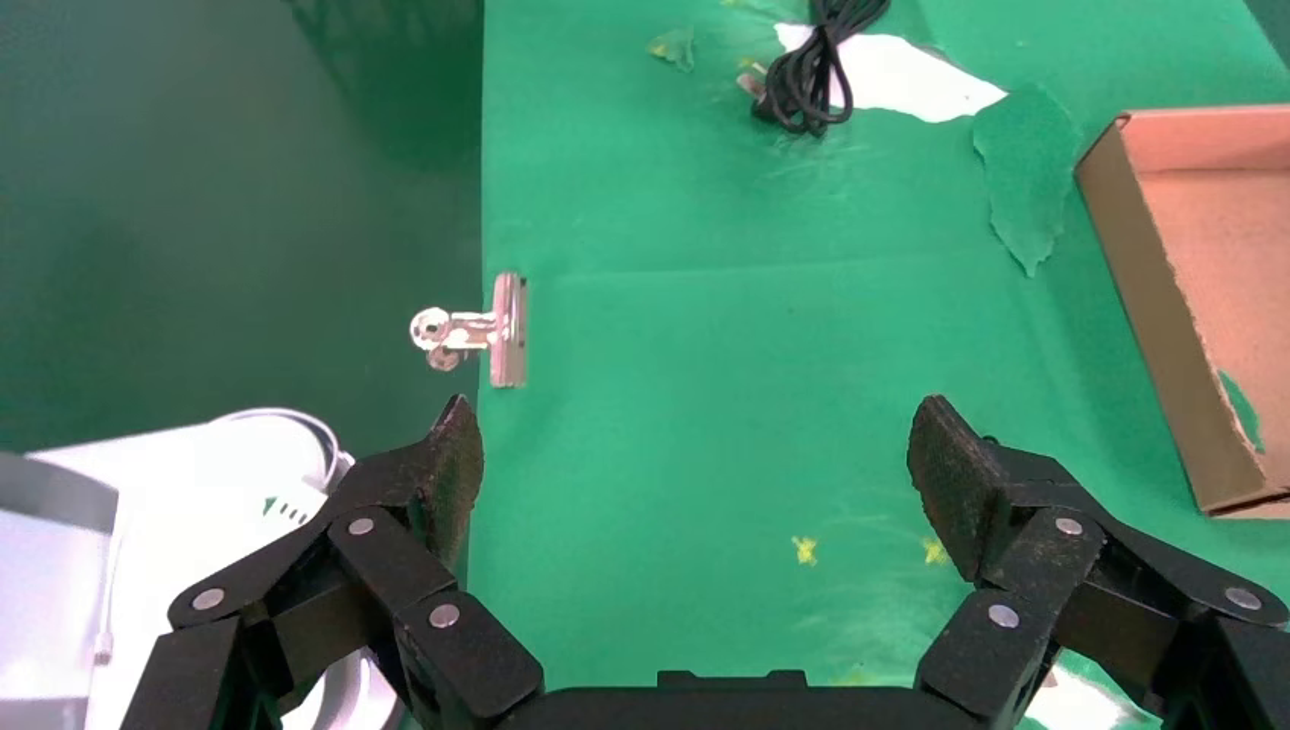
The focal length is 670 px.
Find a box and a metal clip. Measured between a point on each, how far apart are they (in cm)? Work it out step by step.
Box: at (1184, 171), depth ~ 44.0 cm
Metal clip: at (449, 333), depth ~ 37.9 cm
Gap in the image plane ~ 48.6 cm
Depth gap = 44.0 - 37.9 = 6.1 cm
Straight-line distance = sqrt(gap in the image plane**2 + depth gap**2) = sqrt(48.6**2 + 6.1**2) = 49.0 cm
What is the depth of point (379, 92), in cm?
47.2
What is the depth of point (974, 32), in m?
0.497
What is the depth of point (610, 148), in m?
0.446
